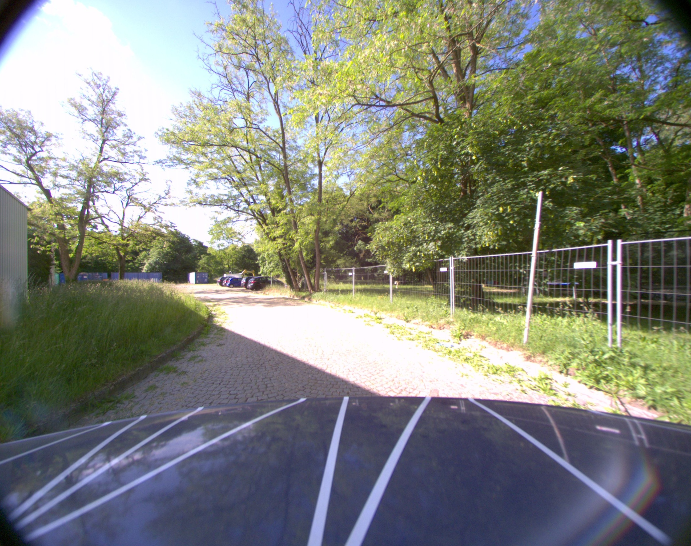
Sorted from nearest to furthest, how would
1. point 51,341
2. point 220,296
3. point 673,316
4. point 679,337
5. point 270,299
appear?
1. point 51,341
2. point 679,337
3. point 673,316
4. point 270,299
5. point 220,296

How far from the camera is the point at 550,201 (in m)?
5.58

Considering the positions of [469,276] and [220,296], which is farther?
[220,296]

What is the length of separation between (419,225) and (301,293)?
12.8m

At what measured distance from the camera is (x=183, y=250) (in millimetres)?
60929

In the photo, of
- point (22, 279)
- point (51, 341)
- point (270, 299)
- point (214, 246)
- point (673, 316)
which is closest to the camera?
point (51, 341)

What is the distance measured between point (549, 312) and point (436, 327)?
235 inches

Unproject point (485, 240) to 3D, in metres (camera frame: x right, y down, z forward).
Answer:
(3.22, -0.83, 5.62)

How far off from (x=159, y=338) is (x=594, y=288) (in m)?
10.5

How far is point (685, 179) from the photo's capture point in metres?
10.4

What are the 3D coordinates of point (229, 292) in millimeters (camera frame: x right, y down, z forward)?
(-12605, 1844, 26063)

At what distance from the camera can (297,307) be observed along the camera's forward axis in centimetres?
1326

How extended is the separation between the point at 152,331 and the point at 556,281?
1024 cm

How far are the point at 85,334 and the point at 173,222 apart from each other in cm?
3085

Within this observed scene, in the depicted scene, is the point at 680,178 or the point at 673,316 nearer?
the point at 673,316

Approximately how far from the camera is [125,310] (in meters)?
4.85

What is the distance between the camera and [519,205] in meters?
5.51

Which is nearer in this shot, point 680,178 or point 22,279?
point 22,279

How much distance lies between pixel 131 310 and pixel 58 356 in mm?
1236

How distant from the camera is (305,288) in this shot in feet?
63.6

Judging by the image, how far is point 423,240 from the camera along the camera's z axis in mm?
8170

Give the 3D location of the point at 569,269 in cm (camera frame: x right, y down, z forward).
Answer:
(593, -16, 647)

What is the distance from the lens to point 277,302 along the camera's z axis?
15811mm
